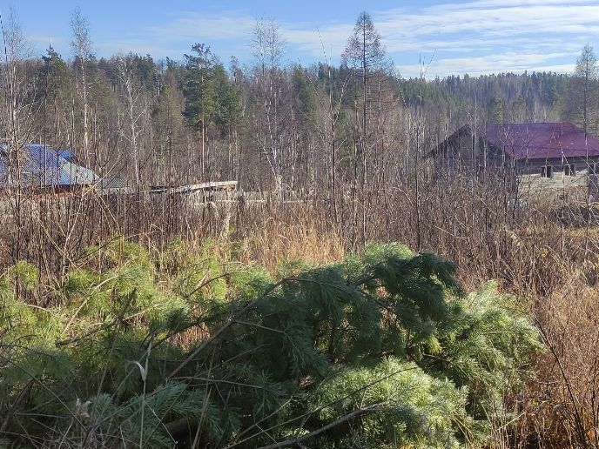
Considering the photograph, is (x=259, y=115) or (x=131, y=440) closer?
(x=131, y=440)

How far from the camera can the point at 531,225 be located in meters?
6.53

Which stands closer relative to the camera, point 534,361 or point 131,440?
point 131,440

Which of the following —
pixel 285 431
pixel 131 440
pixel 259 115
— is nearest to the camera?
pixel 131 440

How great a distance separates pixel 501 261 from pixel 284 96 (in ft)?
92.8

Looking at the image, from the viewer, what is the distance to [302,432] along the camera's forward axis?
2457mm

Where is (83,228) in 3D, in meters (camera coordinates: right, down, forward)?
(-1.65, 0.03, 5.07)

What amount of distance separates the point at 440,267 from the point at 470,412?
30.2 inches

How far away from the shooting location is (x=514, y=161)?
7.75 metres

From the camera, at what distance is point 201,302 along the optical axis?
2820mm

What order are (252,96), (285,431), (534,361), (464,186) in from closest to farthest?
(285,431) → (534,361) → (464,186) → (252,96)

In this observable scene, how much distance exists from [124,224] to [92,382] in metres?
2.93

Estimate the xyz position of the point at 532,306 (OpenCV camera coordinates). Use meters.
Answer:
(1.42, 0.50, 4.15)

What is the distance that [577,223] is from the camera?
7106 millimetres

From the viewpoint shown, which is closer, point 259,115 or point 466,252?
point 466,252

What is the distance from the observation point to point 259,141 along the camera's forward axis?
2317 cm

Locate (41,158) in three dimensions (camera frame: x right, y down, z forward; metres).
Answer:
(-2.05, -0.52, 5.27)

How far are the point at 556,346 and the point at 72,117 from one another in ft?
13.8

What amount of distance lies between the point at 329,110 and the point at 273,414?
248 inches

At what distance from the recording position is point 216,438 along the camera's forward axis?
2.28 metres

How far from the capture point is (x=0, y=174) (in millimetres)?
5084

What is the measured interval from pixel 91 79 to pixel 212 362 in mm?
33829

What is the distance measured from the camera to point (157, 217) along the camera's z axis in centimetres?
647
